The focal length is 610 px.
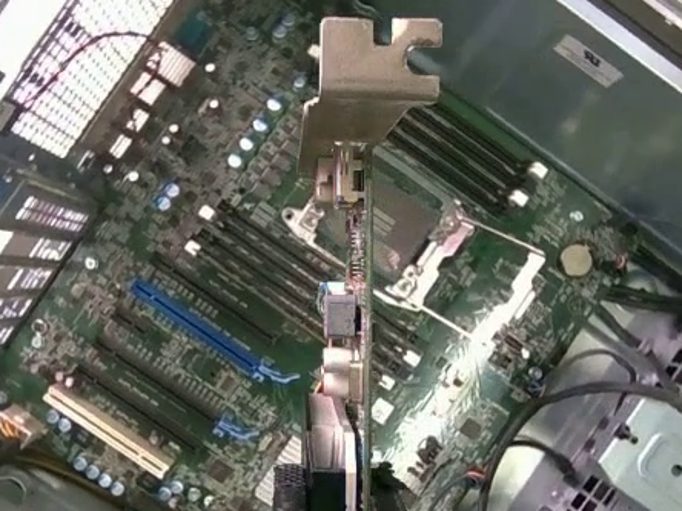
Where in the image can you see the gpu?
[350,370]

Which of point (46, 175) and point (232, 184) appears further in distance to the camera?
point (232, 184)

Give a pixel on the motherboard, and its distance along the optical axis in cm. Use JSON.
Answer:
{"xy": [188, 295], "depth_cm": 36.3}

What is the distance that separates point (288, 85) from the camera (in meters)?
0.375

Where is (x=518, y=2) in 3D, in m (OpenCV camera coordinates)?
(0.074, -0.106, 0.264)

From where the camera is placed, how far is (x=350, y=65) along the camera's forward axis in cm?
11.8

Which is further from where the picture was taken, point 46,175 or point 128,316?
point 128,316

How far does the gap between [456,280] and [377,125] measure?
0.256 m

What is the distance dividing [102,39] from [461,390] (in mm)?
279

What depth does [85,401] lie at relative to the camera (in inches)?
13.91

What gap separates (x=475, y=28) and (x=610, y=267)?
0.169 metres

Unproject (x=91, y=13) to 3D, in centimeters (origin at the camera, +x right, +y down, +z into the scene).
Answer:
(-11.0, -10.7, 26.7)

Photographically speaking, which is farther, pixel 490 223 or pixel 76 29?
pixel 490 223

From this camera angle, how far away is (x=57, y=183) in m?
0.309

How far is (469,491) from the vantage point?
373 mm

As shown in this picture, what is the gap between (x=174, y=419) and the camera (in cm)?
36.0

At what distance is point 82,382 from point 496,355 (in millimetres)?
255

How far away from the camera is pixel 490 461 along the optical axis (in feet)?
1.209

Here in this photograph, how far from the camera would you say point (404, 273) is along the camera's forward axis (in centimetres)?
37.1
